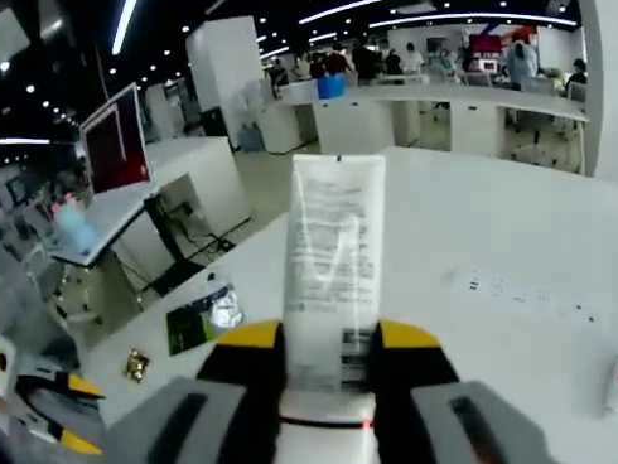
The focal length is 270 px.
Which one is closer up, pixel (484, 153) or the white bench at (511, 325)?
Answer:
It looks like the white bench at (511, 325) is nearer.
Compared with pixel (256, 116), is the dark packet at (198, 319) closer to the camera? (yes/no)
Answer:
yes
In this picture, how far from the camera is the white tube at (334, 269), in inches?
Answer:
4.2 inches from the camera.
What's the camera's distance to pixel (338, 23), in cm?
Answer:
Depth: 448.7 centimetres.
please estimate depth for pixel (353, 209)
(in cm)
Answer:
I'd estimate 10.9 centimetres.
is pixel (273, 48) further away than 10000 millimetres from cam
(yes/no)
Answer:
no
